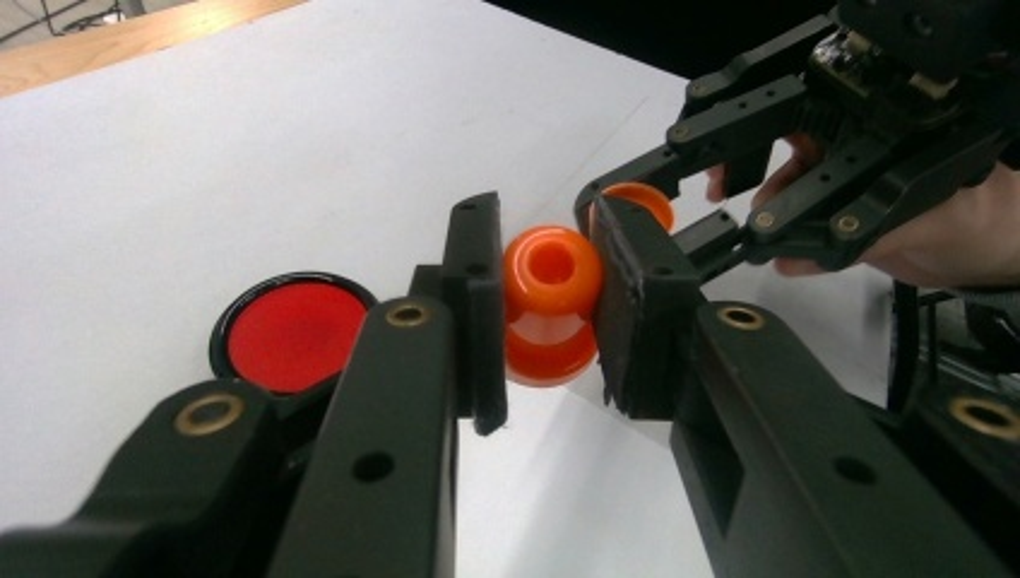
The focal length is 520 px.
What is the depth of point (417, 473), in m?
0.051
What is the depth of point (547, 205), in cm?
31.1
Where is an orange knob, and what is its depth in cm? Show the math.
Position in the image: (549, 258)
Endpoints: (552, 227), (552, 384)
Apparent size = 384 - 227 = 157 px
Physical size ≈ 3.2 cm
Distance = focal length * physical size / apparent size = 520 * 3.2 / 157 = 10.6 cm
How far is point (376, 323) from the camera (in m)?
0.074
